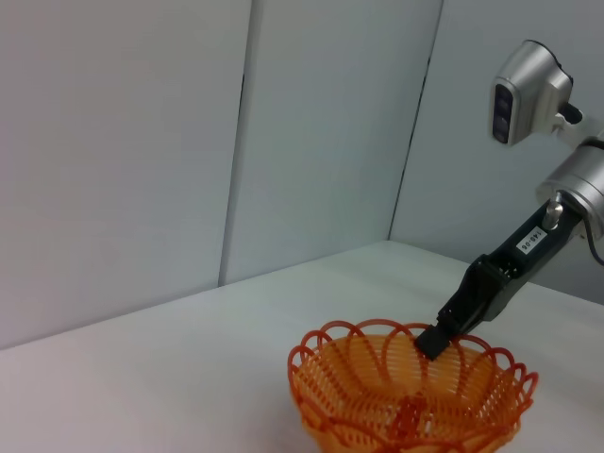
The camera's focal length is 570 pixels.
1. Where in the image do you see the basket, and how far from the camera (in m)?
(408, 397), 0.428 metres
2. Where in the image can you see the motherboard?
no motherboard in this image
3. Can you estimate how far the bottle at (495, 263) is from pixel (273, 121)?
can't see any bottle
